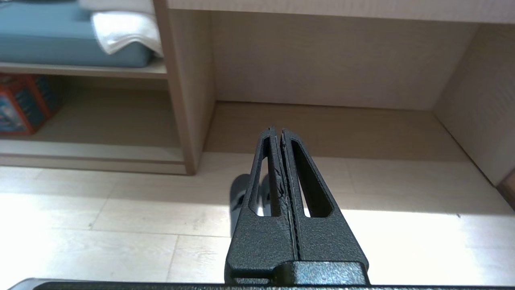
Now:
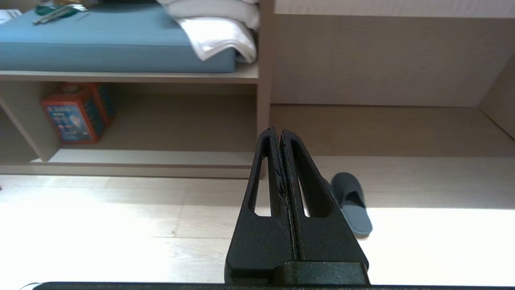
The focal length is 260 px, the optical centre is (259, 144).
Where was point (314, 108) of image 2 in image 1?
[265, 107]
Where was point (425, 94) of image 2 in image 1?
[378, 95]
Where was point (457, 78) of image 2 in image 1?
[408, 80]
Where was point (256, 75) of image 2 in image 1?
[165, 71]
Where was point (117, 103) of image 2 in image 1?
[65, 96]
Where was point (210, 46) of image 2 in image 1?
[113, 40]
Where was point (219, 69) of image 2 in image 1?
[128, 64]
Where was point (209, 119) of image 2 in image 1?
[151, 115]
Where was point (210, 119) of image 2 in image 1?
[153, 115]
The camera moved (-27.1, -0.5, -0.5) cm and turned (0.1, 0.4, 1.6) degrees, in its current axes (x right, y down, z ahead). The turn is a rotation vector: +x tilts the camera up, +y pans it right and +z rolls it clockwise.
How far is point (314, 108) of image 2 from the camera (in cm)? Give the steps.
Match in image 1: (265, 107)
Lens distortion: small
Without the rotation = (265, 107) rotated by (-0.1, -0.4, -1.6) degrees = (262, 107)
Parallax in x = 262 − 314 = -52 px
Pixels from centre = 262 − 259 = 3 px
Depth = (focal length × move right − pixels from centre × move ahead) / parallax = (260 × (-27.1) − 3 × (-0.5)) / (-52) = (-7046 − (-1.5)) / (-52) = -7044.5 / (-52) = 135.5 cm
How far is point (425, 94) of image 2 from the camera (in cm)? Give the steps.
Match in image 1: (378, 95)
Lens distortion: small
Without the rotation = (378, 95) rotated by (-0.1, -0.4, -1.6) degrees = (374, 92)
Parallax in x = 374 − 425 = -51 px
Pixels from centre = 374 − 259 = 115 px
Depth = (focal length × move right − pixels from centre × move ahead) / parallax = (260 × (-27.1) − 115 × (-0.5)) / (-51) = (-7046 − (-57.5)) / (-51) = -6988.5 / (-51) = 137.0 cm
